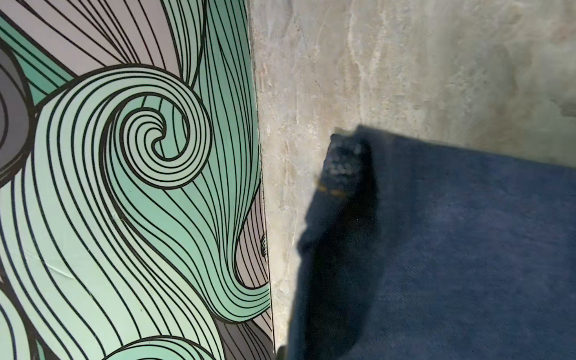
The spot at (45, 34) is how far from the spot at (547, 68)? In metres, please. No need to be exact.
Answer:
About 0.34 m.
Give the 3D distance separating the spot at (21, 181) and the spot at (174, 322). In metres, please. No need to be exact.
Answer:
About 0.21 m.
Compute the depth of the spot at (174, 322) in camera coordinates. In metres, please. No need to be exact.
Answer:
About 0.32 m.
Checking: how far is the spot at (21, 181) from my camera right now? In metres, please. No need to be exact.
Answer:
About 0.21 m.
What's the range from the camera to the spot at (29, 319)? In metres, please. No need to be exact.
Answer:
About 0.22 m.
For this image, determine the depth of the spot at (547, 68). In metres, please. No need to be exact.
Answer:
About 0.15 m.
